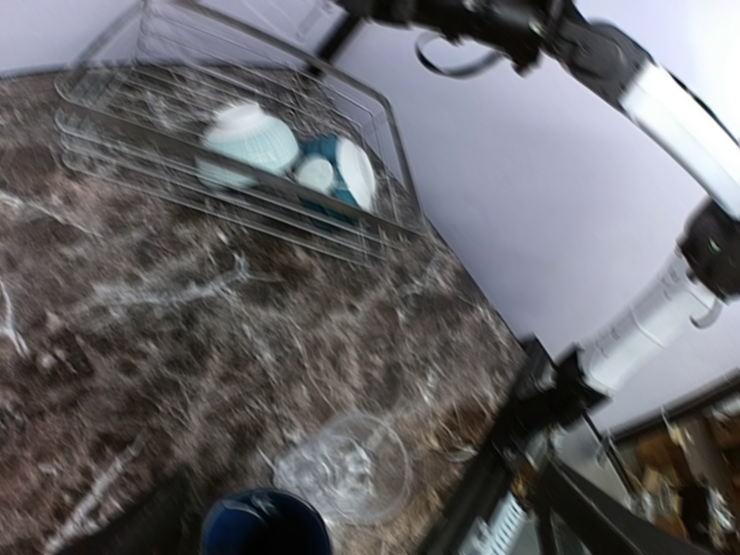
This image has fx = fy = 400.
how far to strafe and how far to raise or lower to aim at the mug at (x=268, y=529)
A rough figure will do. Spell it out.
left: seven centimetres, down: nineteen centimetres
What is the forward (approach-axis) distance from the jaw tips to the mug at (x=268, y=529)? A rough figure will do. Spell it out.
ten centimetres
